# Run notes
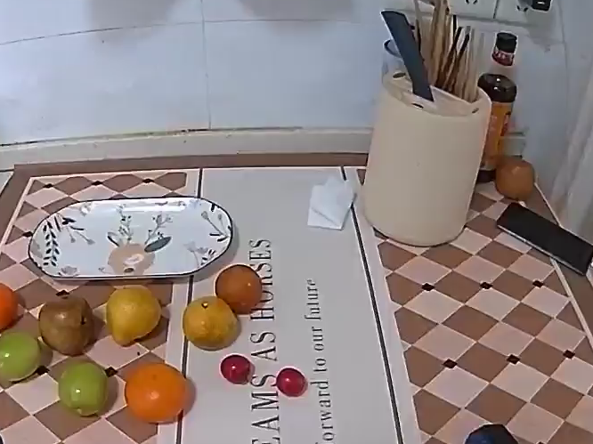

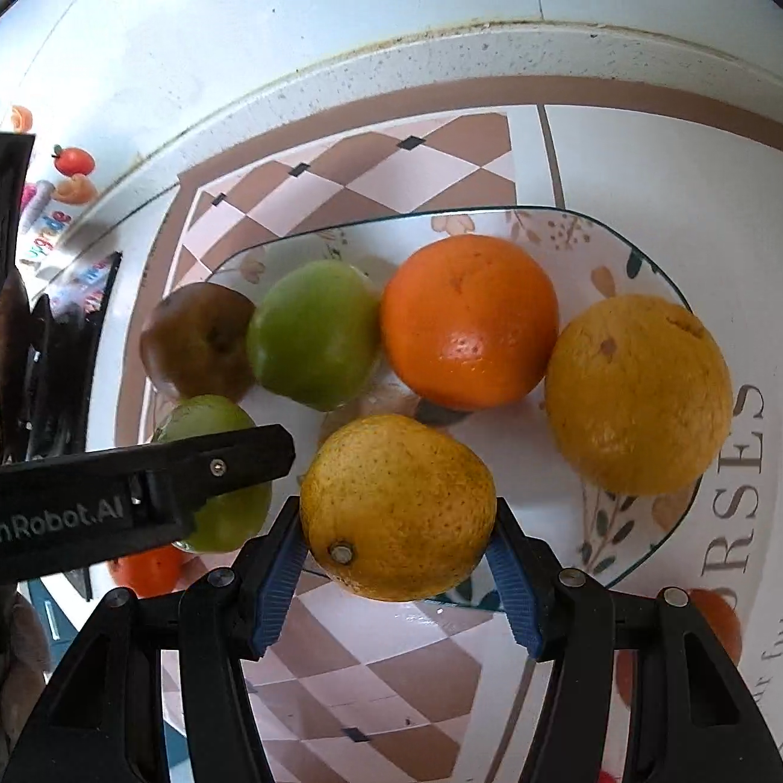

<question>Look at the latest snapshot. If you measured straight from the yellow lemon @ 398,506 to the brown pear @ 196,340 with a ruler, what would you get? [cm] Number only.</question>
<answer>11.5</answer>
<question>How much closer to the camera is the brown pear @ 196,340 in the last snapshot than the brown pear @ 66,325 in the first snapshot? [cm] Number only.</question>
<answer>44.9</answer>
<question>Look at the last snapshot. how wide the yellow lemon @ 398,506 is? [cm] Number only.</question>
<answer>5.3</answer>
